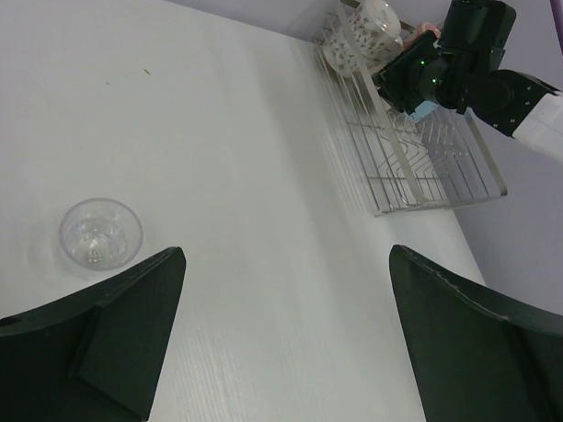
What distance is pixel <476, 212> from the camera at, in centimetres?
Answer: 78.3 centimetres
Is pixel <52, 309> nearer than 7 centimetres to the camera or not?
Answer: nope
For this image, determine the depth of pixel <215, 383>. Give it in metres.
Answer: 0.364 metres
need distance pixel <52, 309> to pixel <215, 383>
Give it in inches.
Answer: 12.6 inches
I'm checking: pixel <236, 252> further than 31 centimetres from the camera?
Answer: yep
